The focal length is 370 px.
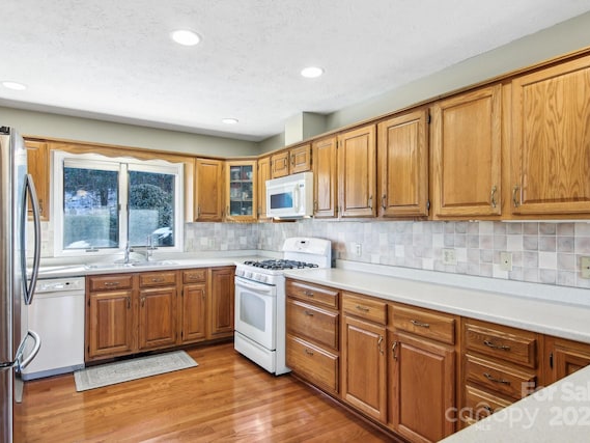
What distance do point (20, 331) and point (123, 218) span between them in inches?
99.8

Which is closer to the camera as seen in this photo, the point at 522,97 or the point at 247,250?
the point at 522,97

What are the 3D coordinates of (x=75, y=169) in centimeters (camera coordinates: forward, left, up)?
(389, 233, 55)

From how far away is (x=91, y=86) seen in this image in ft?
10.0

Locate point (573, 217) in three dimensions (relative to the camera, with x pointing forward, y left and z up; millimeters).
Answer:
(1723, -1319, 20)

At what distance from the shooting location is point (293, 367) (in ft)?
10.2

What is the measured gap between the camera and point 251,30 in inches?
85.4

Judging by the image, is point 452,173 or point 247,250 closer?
point 452,173

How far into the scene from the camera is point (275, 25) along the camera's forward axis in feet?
6.93

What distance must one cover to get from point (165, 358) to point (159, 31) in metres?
2.93

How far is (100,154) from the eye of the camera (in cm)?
380

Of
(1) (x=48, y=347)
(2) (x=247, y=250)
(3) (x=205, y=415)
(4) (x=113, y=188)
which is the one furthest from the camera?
(2) (x=247, y=250)

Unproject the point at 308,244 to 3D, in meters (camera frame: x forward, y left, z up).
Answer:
(3.78, -0.14, -0.24)

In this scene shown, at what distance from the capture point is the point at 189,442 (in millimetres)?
2251

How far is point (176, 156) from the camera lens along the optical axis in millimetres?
4221

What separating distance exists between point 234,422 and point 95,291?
1.84m

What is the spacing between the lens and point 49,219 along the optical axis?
11.9ft

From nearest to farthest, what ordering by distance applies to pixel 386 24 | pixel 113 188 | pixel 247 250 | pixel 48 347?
pixel 386 24 → pixel 48 347 → pixel 113 188 → pixel 247 250

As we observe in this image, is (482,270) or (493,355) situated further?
(482,270)

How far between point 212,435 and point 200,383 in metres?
0.80

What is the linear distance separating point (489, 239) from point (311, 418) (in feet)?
5.58

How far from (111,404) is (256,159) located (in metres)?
2.83

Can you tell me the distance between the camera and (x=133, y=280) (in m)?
3.57
